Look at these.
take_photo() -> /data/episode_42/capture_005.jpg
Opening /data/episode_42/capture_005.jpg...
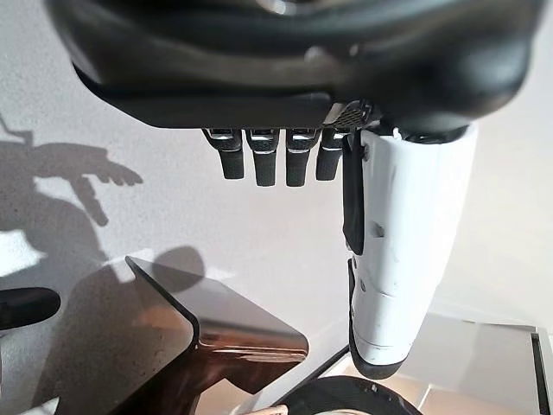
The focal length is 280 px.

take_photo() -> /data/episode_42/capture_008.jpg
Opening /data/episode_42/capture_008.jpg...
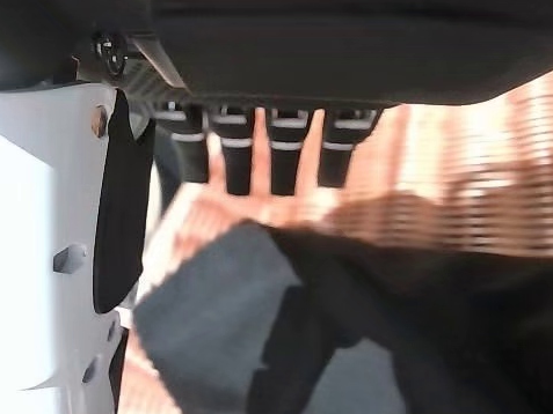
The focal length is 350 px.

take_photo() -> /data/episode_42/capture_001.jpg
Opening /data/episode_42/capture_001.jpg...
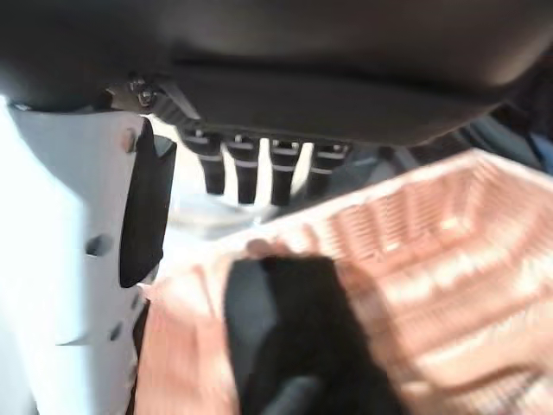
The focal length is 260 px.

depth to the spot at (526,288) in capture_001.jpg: 220 mm
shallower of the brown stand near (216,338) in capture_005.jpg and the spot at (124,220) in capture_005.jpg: the brown stand near (216,338) in capture_005.jpg
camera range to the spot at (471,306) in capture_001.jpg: 215 mm
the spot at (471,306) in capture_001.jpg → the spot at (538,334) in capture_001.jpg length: 48 mm
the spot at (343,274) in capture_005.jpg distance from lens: 1353 mm
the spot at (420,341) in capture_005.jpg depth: 1277 mm
